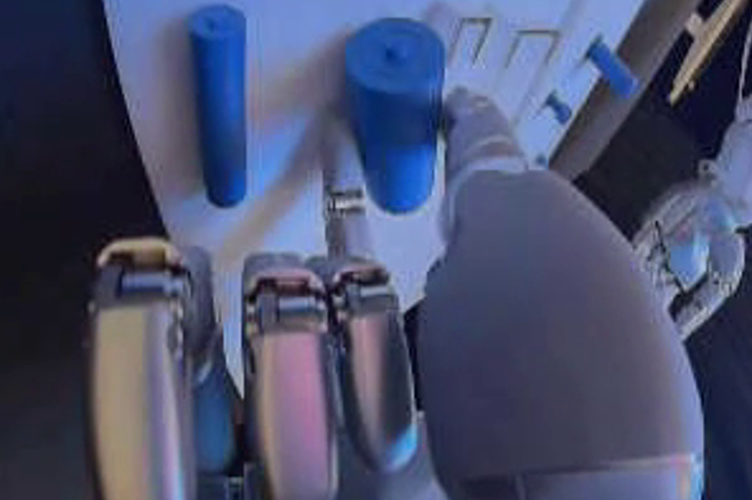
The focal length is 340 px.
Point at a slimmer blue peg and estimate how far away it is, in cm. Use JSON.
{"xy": [222, 102], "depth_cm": 7.5}
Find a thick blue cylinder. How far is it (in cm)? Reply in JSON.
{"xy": [395, 107], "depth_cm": 10.3}
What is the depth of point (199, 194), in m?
0.105
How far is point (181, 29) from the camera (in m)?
0.069
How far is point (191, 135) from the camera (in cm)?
9.0
